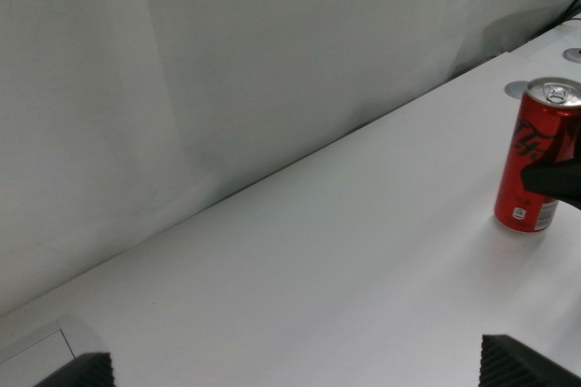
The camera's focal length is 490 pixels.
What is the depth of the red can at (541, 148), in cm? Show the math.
Physical size ≈ 14.3 cm
Endpoints: (519, 230), (562, 78)
Apparent size = sqrt((562 - 519)^2 + (230 - 78)^2) = 158 px
Depth = focal length * physical size / apparent size = 490 * 14.3 / 158 = 44.3 cm
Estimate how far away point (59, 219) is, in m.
0.423
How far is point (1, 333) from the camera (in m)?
0.436
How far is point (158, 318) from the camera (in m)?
0.447
